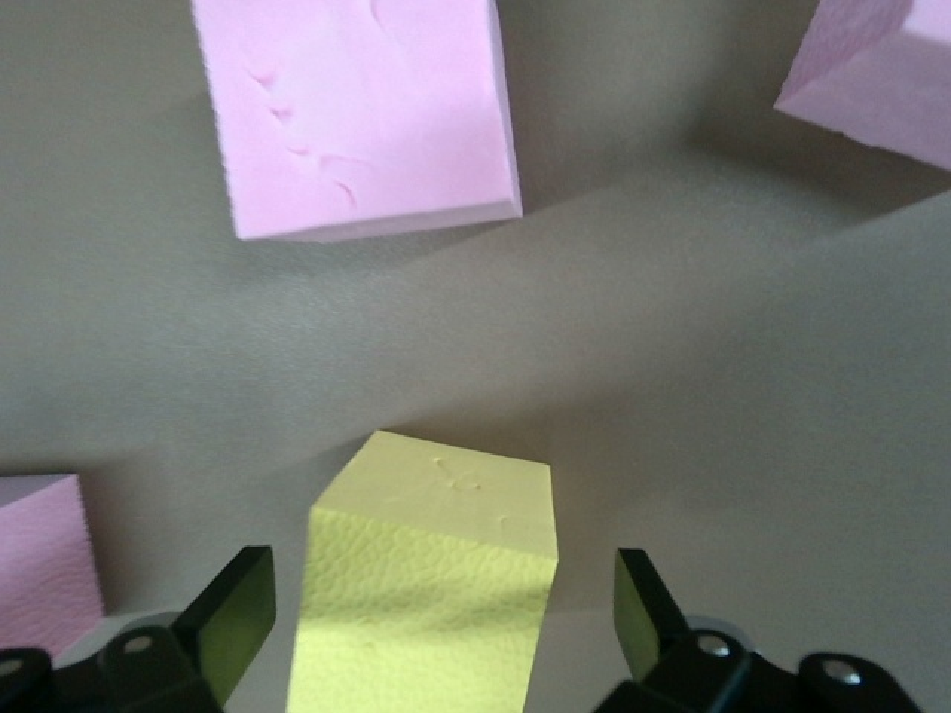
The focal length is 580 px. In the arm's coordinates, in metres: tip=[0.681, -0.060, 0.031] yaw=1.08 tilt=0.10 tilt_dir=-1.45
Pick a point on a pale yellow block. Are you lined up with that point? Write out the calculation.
Pale yellow block: at (433, 581)
Spot straight below the gripper: (444, 580)
Offset right in the image ≈ 0.001 m
Offset up in the image ≈ 0.015 m
Image right, in the arm's axes = (cos(yaw), sin(yaw)) = (cos(1.08), sin(1.08)) = (0.471, 0.882)
Image up, in the arm's axes = (-sin(yaw), cos(yaw)) = (-0.882, 0.471)
Move = offset right * image right + offset up * image up = 0.001 * (0.471, 0.882) + 0.015 * (-0.882, 0.471) = (-0.013, 0.008) m
Target = tip + move = (0.681, -0.060) + (-0.013, 0.008) = (0.668, -0.052) m
Distance to move = sqrt((-0.013)^2 + 0.008^2) = 0.015 m
Lined up (within 0.02 m)? 0.015 < 0.02, so yes
